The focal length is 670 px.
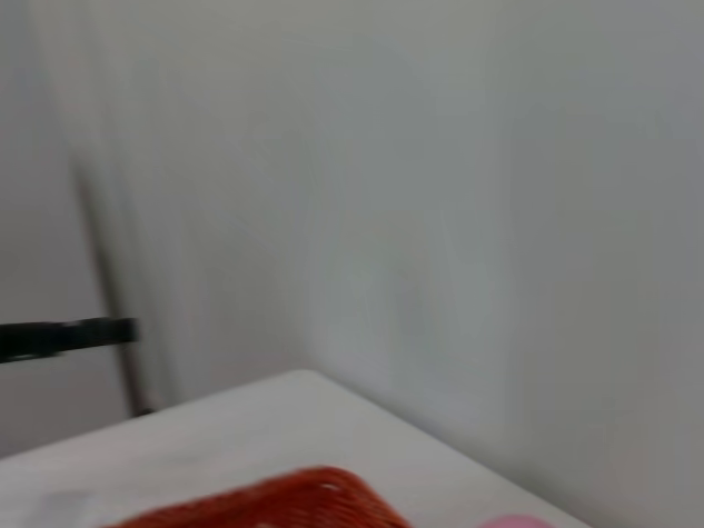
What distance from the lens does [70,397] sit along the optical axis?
1.374m

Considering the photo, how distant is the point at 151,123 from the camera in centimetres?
104.0

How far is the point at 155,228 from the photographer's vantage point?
116.4cm

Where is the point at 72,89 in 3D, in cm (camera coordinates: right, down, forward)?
(-51.4, -32.2, 126.0)

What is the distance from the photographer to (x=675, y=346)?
42.1 centimetres

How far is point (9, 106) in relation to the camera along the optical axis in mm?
1235

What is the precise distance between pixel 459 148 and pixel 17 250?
1038 millimetres

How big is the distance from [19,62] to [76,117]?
130 millimetres

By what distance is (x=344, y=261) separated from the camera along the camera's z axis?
72.1cm

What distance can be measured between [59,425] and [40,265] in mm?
327

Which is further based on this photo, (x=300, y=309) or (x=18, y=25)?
(x=18, y=25)

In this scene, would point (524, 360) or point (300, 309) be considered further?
point (300, 309)

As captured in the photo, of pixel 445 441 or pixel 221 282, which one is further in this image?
pixel 221 282

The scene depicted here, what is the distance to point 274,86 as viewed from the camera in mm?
730

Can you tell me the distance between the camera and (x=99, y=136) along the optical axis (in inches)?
48.42

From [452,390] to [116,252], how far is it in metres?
0.940

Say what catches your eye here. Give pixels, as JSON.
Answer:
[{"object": "peach", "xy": [514, 521]}, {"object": "dark bar", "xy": [63, 336]}]

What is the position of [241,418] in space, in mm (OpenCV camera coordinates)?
(-125, 175, 766)
